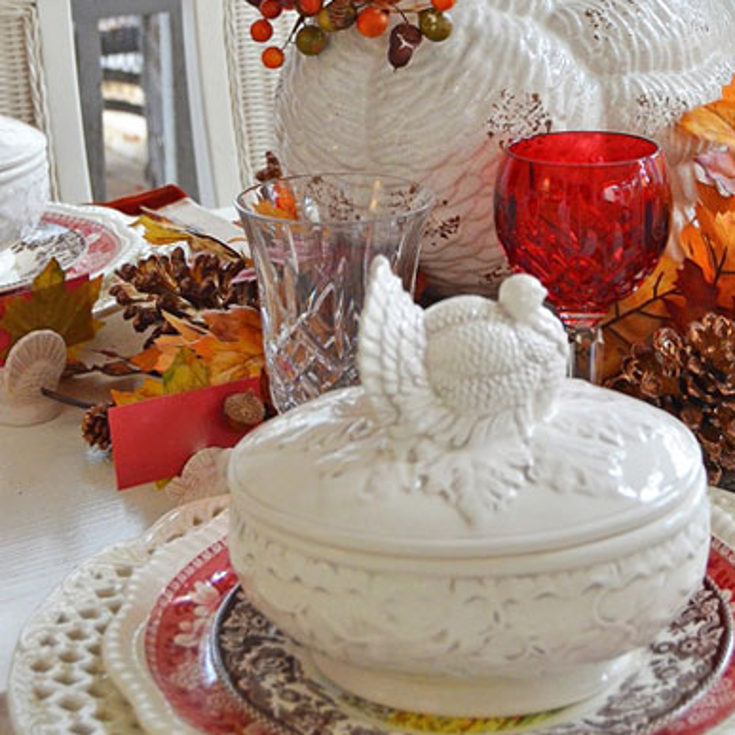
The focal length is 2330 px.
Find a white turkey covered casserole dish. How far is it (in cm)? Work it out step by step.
Location: (470, 513)
Opposite edges: (230, 487), (709, 536)
Apparent size = √((709 − 230)² + (536 − 487)²) = 481 px
Physical size ≈ 17.1 cm
Depth = focal length × physical size / apparent size = 2330 × 17.1 / 481 = 82.8 cm
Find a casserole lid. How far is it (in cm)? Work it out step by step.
Location: (470, 483)
Opposite edges: (230, 487), (701, 471)
Apparent size = √((701 − 230)² + (487 − 471)²) = 471 px
Physical size ≈ 16.7 cm
Depth = focal length × physical size / apparent size = 2330 × 16.7 / 471 = 82.6 cm
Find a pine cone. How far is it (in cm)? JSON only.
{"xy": [707, 384], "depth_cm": 101.2}
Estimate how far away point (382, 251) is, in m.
1.028
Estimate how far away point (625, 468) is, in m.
0.829
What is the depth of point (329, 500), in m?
0.823
